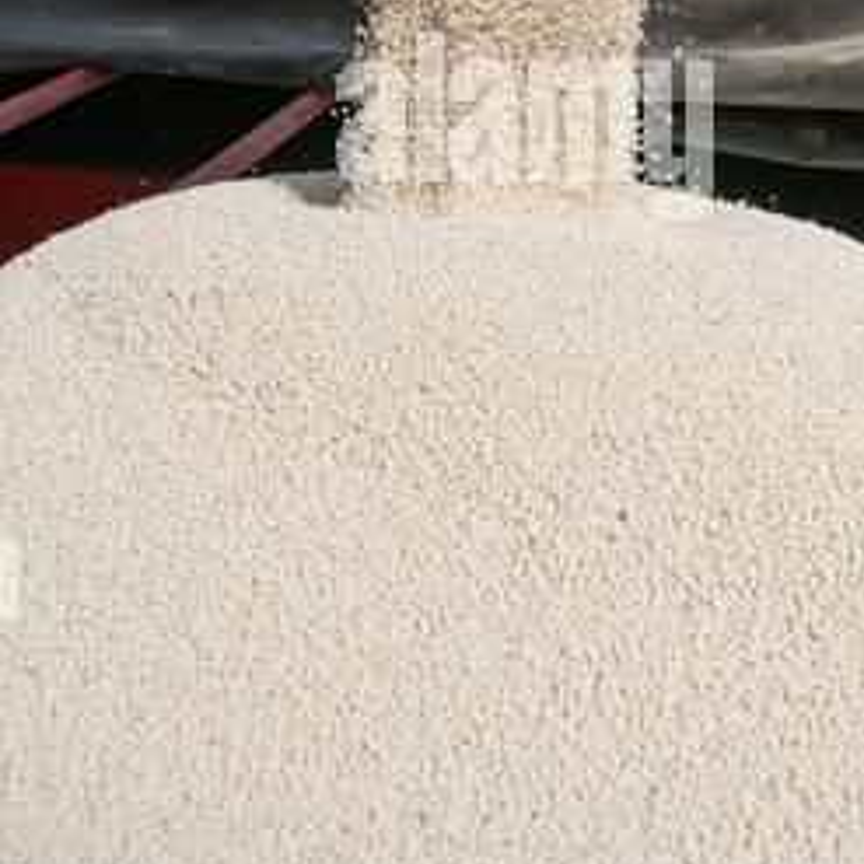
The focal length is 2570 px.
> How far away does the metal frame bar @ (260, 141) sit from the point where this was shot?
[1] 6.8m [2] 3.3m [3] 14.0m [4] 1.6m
[2]
